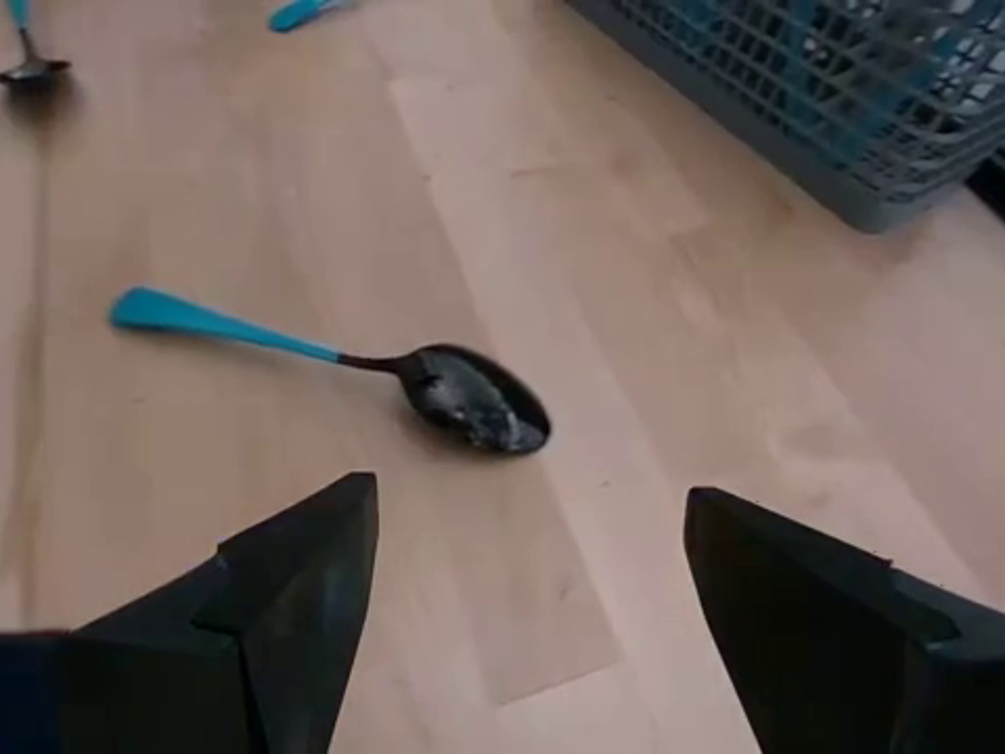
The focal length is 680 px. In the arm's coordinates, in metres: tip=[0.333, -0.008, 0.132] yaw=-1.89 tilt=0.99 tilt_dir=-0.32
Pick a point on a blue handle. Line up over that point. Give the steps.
Blue handle: pixel (147, 311)
Going straight down, the gripper lands at: (511, 687)
Gap right in the picture: about -0.153 m
Gap up in the picture: about 0.146 m
Picture right, in the arm's axes = (cos(yaw), sin(yaw)) = (cos(-1.89), sin(-1.89)) = (-0.314, -0.949)
Picture up, in the arm's axes = (-sin(yaw), cos(yaw)) = (0.949, -0.314)
Move = gap right * picture right + gap up * picture up = -0.153 * (-0.314, -0.949) + 0.146 * (0.949, -0.314) = (0.187, 0.099) m
New position = tip + move = (0.333, -0.008) + (0.187, 0.099) = (0.520, 0.091) m
Length of the move = sqrt(0.187^2 + 0.099^2) = 0.212 m
Lined up to begin with (within 0.02 m)? 0.212 >= 0.02, so no
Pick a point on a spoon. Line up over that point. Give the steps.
Spoon: pixel (463, 390)
Going straight down, the gripper lands at: (511, 687)
Gap right in the picture: about -0.016 m
Gap up in the picture: about 0.105 m
Picture right, in the arm's axes = (cos(yaw), sin(yaw)) = (cos(-1.89), sin(-1.89)) = (-0.314, -0.949)
Picture up, in the arm's axes = (-sin(yaw), cos(yaw)) = (0.949, -0.314)
Move = gap right * picture right + gap up * picture up = -0.016 * (-0.314, -0.949) + 0.105 * (0.949, -0.314) = (0.105, -0.018) m
New position = tip + move = (0.333, -0.008) + (0.105, -0.018) = (0.438, -0.026) m
Length of the move = sqrt(0.105^2 + (-0.018)^2) = 0.107 m
Lined up to begin with (within 0.02 m)? 0.107 >= 0.02, so no
